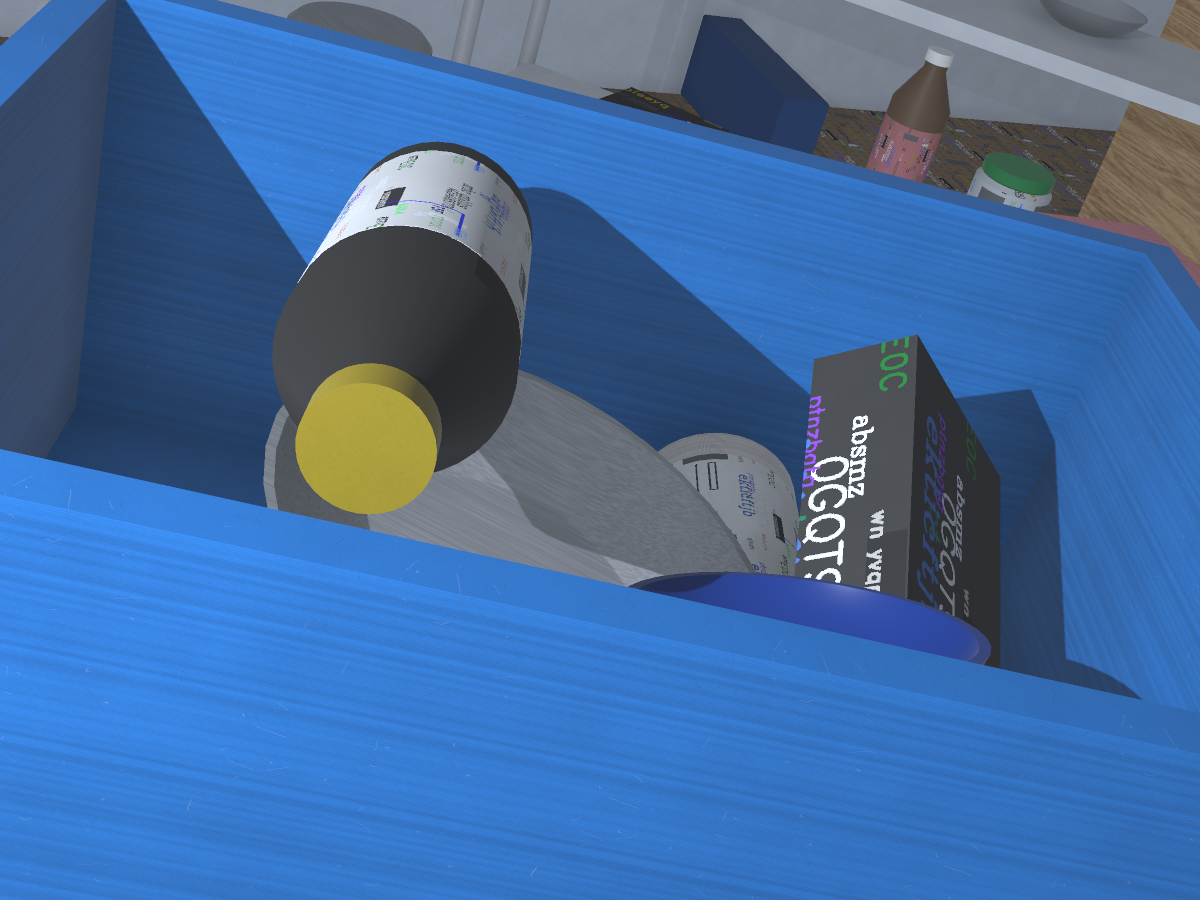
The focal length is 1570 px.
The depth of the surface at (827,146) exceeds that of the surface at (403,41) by 314 cm.
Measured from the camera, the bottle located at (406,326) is 36 cm away.
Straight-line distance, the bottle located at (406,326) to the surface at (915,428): 19 cm.
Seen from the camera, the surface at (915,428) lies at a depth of 48 cm.
